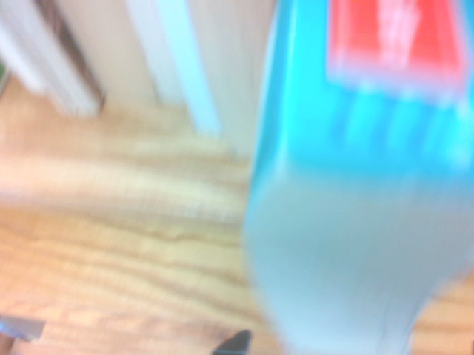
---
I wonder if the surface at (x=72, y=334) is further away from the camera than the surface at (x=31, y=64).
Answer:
Yes
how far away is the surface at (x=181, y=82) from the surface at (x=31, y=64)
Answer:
0.057 m
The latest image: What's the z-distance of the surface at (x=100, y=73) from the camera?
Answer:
0.186 m
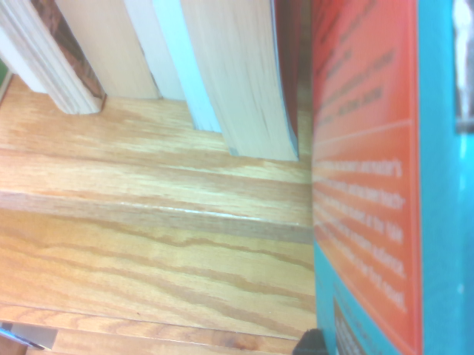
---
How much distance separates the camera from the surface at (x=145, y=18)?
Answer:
0.158 m
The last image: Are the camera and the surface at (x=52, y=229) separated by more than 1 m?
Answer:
No
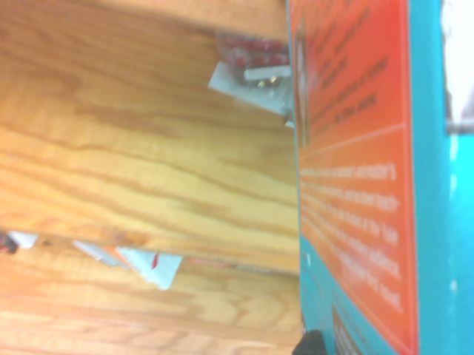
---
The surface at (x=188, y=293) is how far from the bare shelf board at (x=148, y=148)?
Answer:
0.393 m
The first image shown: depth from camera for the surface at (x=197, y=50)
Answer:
0.151 m
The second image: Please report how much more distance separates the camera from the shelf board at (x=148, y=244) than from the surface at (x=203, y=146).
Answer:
0.326 m
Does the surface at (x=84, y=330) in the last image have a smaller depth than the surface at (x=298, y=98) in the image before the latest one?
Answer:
No
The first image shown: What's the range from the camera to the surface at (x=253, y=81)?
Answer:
0.156 m
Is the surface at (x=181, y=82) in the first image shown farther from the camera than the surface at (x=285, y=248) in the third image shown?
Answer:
No
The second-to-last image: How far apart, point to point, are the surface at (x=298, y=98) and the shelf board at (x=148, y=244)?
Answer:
0.361 m
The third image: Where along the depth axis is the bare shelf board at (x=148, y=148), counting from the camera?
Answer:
0.543 m
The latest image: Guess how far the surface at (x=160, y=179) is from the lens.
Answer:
0.527 m
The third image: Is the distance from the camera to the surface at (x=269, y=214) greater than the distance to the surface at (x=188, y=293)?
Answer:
No
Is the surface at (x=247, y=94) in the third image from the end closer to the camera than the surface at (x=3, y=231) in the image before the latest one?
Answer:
Yes
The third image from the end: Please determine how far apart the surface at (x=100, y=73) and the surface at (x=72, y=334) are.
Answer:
0.363 m
